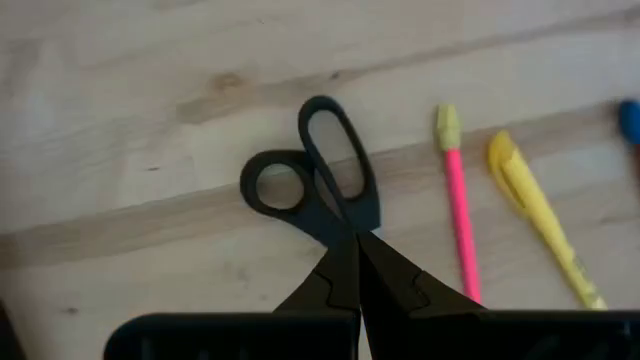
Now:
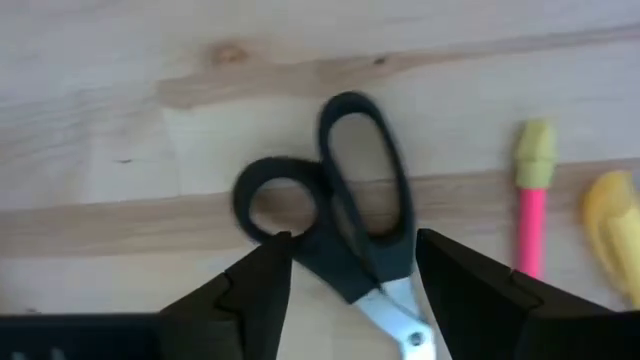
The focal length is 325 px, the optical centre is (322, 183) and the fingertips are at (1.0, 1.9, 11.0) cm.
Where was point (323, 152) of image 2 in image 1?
[304, 141]
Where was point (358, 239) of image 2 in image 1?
[338, 205]
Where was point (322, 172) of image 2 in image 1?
[306, 155]
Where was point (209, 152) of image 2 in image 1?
[218, 154]
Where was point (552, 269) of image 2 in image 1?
[477, 210]
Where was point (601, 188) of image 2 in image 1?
[495, 143]
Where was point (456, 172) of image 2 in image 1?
[399, 146]
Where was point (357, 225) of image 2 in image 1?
[335, 194]
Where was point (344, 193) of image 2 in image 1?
[324, 169]
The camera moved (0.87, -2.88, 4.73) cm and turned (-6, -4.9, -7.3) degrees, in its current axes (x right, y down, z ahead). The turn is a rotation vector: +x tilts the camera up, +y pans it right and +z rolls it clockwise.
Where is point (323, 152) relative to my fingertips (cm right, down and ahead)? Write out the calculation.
Same point in image 1: (304, 141)
Lens distortion: small
Corrected for the turn = (304, 141) rotated by (6, 4.9, 7.3) degrees = (339, 106)
Shift in y = 106 - 152 = -46 px
Pixels from centre = 106 - 183 = -77 px
Depth = (focal length * move down - pixels from centre * move ahead) / shift = (325 * (-2.88) - (-77) * 4.73) / (-46) = (-936 - (-364.21)) / (-46) = -571.79 / (-46) = 12.4 cm
Right of the camera = (x - centre x) * depth / focal length = (323 - 322) * 12.4 / 325 = 0.0 cm
Down from the camera = (y - centre y) * depth / focal length = (152 - 183) * 12.4 / 325 = -1.2 cm
Offset = (right, down, depth) - fingertips = (0.0, -1.2, 12.4) - (1.0, 1.9, 11.0) = (-1.0, -3.1, 1.4) cm
Between the fingers? no
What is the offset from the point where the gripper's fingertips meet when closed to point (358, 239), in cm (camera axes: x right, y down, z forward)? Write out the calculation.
Same point in image 1: (338, 205)
Lens distortion: small
Corrected for the turn = (338, 205) rotated by (6, 4.9, 7.3) degrees = (365, 175)
Shift in y = 175 - 239 = -64 px
Pixels from centre = 175 - 183 = -8 px
Depth = (focal length * move down - pixels from centre * move ahead) / shift = (325 * (-2.88) - (-8) * 4.73) / (-64) = (-936 - (-37.84)) / (-64) = -898.16 / (-64) = 14.0 cm
Right of the camera = (x - centre x) * depth / focal length = (358 - 322) * 14.0 / 325 = 1.6 cm
Down from the camera = (y - centre y) * depth / focal length = (239 - 183) * 14.0 / 325 = 2.4 cm
Offset = (right, down, depth) - fingertips = (1.6, 2.4, 14.0) - (1.0, 1.9, 11.0) = (0.6, 0.5, 3.0) cm
Between the fingers? no
